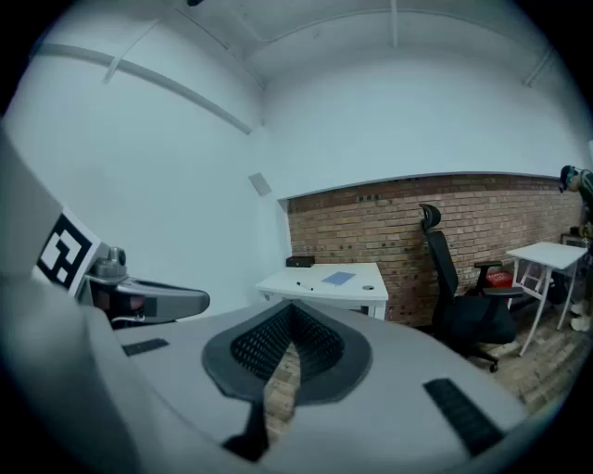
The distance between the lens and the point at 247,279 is 108.1 centimetres.
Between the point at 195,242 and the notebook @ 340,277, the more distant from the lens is the notebook @ 340,277.
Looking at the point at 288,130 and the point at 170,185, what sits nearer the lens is the point at 170,185.
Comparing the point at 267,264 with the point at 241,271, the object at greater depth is the point at 267,264.
